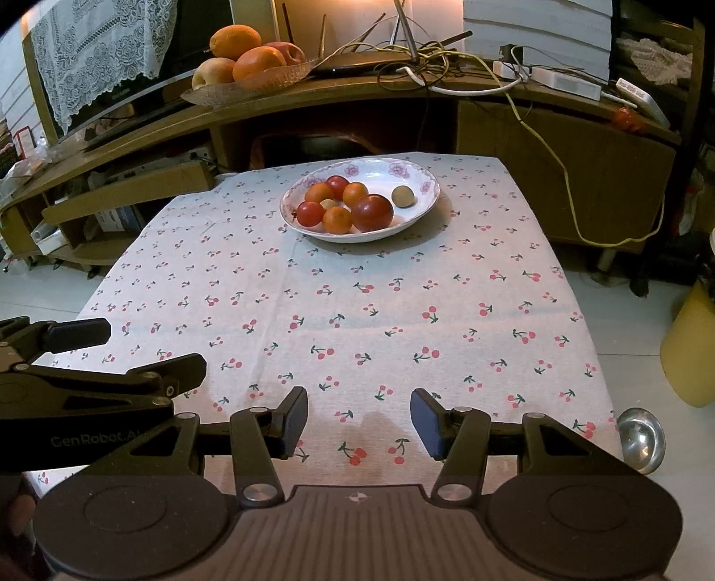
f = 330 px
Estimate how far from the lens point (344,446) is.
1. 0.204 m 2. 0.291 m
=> 1
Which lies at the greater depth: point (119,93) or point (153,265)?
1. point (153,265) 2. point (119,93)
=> 2
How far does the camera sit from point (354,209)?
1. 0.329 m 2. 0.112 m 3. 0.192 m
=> 1
